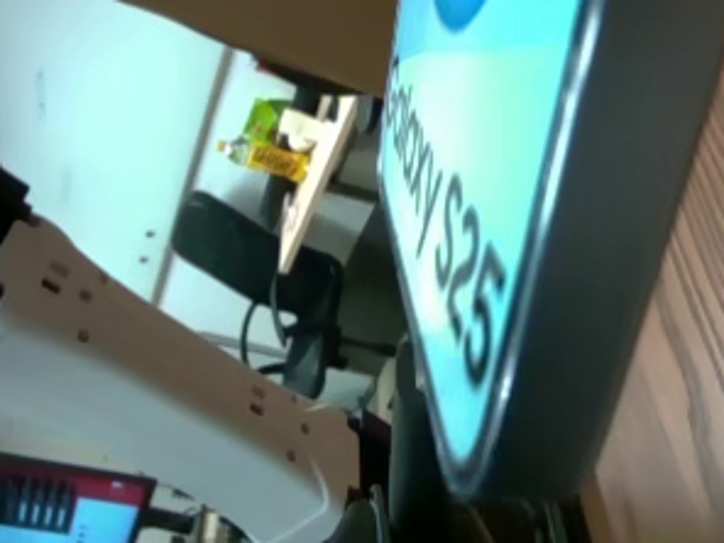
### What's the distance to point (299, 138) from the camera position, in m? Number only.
2.572

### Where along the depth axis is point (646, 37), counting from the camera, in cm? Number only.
3.5

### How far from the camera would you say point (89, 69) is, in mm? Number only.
2903

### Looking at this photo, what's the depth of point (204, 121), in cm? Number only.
300.7

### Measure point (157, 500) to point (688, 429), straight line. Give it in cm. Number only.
153.8

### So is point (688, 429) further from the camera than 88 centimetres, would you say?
no

